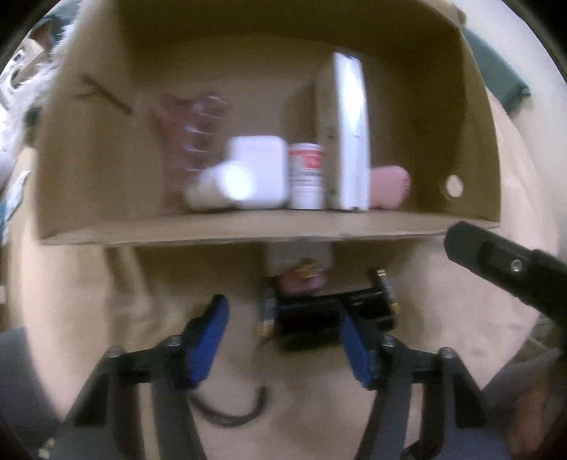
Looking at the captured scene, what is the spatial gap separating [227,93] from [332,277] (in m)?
0.168

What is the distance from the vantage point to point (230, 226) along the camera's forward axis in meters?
0.096

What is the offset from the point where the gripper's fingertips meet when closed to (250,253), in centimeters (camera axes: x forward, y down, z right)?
(1.9, -2.5, -2.0)

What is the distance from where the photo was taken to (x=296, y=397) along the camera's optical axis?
0.417 ft

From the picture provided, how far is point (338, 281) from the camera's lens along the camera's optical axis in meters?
0.153

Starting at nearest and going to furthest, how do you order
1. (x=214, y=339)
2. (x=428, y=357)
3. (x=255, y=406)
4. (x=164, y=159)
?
(x=428, y=357)
(x=214, y=339)
(x=255, y=406)
(x=164, y=159)

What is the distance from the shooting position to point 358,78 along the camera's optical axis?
12.0cm

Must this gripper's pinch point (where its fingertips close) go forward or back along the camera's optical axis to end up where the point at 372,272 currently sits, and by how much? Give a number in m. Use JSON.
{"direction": "forward", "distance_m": 0.028}

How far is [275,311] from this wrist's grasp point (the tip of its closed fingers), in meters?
0.017

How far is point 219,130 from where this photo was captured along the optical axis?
0.151 metres

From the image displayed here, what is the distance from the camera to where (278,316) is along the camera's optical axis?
139mm

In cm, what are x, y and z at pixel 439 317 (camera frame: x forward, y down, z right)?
(15.7, 7.5, 15.2)

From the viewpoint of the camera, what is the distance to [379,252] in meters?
0.163

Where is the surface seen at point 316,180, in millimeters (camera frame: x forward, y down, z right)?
(148, -41, 25)

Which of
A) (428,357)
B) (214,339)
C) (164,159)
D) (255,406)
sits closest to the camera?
(428,357)

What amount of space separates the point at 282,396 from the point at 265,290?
0.263 feet

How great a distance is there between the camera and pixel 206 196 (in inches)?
5.08

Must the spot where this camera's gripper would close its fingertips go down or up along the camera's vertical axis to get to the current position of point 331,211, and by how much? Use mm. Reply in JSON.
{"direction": "up", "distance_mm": 53}

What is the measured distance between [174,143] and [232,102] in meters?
0.057

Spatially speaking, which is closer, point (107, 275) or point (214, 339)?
point (214, 339)

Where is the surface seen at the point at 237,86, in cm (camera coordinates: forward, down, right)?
(14.5, -12.6, -3.5)

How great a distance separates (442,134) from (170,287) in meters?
0.259

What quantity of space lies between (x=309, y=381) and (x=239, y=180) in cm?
14.4

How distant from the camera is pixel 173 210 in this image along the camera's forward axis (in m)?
0.150

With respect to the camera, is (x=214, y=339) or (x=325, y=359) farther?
(x=325, y=359)

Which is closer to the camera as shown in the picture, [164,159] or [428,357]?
[428,357]

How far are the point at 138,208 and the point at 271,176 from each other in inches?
4.30
